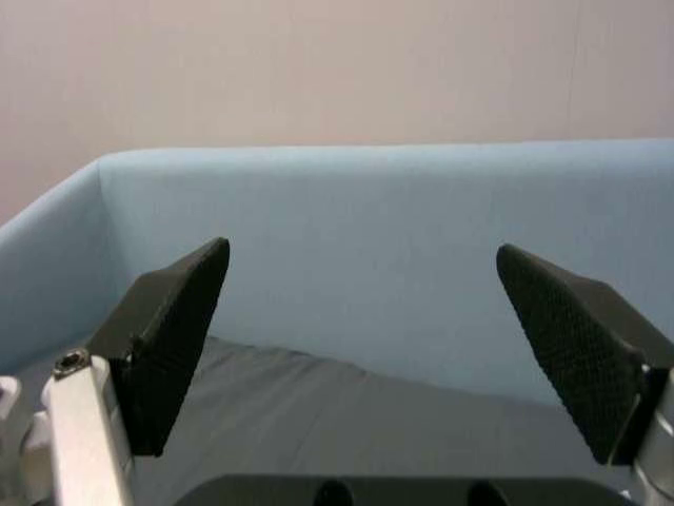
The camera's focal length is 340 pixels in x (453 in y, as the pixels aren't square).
| lens-to-spot at pixel x=371, y=411 distance | 58.7 cm |
| the spot at pixel x=415, y=28/the spot at pixel x=555, y=232 farther from lens | The spot at pixel x=415, y=28 |
| estimated depth of the spot at pixel x=329, y=173 | 74.0 cm |
| deeper object, the spot at pixel x=226, y=208 vs the spot at pixel x=127, y=95 | The spot at pixel x=127, y=95 |
| the spot at pixel x=550, y=220 observed depth | 61.3 cm |
| est. distance the spot at pixel x=371, y=411 to the spot at pixel x=127, y=95 | 97.1 cm |
